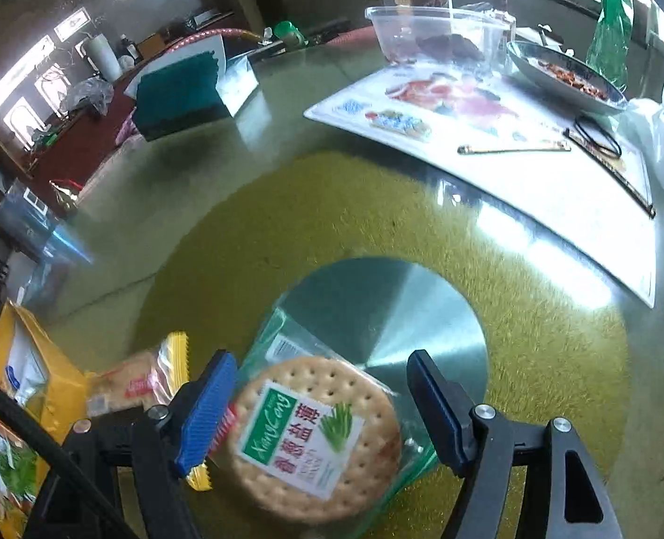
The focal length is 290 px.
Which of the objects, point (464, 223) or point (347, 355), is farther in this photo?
point (464, 223)

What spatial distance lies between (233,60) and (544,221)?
12.62 inches

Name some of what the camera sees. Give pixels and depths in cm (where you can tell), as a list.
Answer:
- round cracker pack [315,438]: 9.5 cm
- clear tub [437,31]
- printed placemat [512,176]: 15.9 cm
- yellow-edged biscuit pack [136,383]: 11.4 cm
- green bag [611,26]
- teal box [179,92]: 23.2 cm

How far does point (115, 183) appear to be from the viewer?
0.945ft

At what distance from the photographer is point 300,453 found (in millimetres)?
93

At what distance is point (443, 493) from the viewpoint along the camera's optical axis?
9.2 cm

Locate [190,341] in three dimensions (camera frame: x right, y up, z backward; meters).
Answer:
(-0.084, -0.043, -0.155)

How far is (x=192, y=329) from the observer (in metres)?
0.158

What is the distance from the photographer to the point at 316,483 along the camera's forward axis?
8.7cm

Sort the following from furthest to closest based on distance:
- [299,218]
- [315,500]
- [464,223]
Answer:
[299,218] > [464,223] > [315,500]

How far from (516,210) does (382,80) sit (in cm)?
18.8

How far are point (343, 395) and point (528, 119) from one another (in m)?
0.260

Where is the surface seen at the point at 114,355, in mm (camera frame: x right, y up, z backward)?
(-168, -66, -171)

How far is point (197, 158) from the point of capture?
0.831ft

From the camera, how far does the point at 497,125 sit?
186 mm

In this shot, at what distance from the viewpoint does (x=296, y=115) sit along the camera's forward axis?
0.245 m

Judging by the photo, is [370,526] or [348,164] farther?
[348,164]

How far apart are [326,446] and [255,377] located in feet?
0.134
